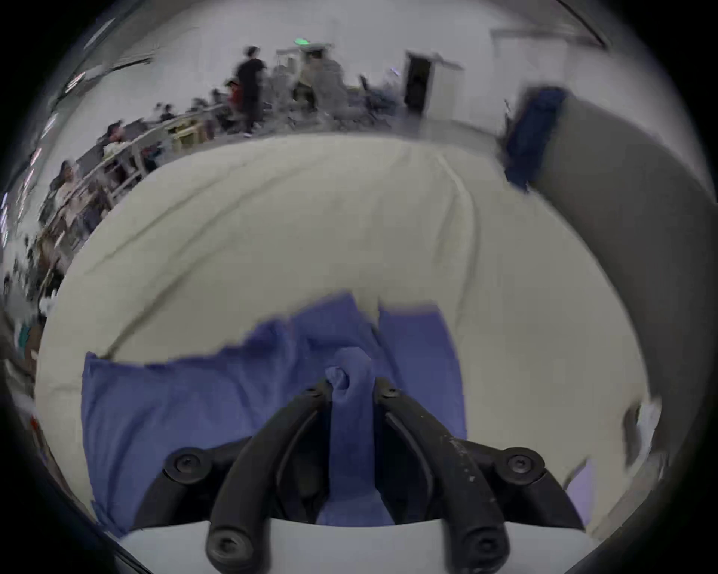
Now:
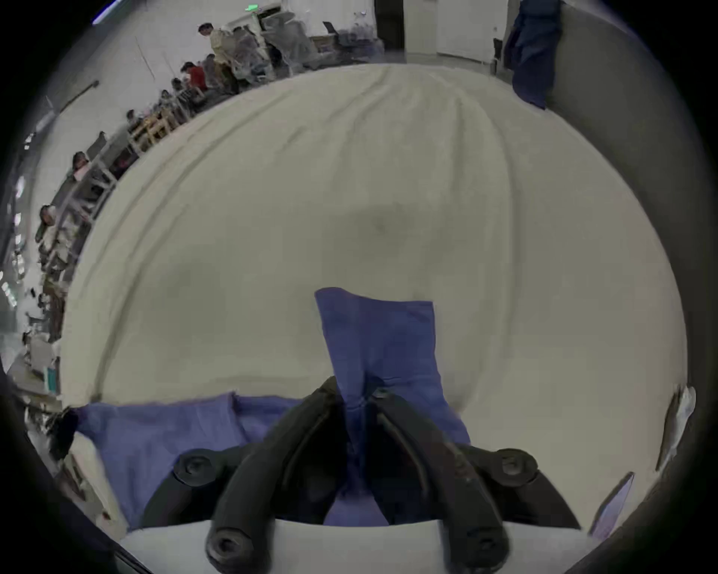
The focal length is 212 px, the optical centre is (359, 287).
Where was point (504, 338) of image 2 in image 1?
[449, 331]
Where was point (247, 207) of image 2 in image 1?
[298, 239]
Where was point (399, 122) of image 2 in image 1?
[402, 200]
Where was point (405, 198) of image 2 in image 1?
[399, 253]
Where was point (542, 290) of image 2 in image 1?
[476, 310]
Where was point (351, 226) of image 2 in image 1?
[367, 264]
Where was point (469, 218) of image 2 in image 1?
[435, 268]
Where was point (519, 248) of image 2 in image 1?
[464, 287]
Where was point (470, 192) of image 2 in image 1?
[438, 253]
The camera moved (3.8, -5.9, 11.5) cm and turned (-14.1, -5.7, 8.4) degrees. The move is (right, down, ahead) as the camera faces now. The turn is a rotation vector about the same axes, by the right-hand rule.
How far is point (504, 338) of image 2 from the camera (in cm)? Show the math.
In image 1: (449, 331)
Lens distortion: too large to triangulate
Depth by eye ≈ 12.5 cm
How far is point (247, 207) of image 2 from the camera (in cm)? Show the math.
In image 1: (298, 239)
Lens distortion: too large to triangulate
Depth by eye ≈ 20.1 cm
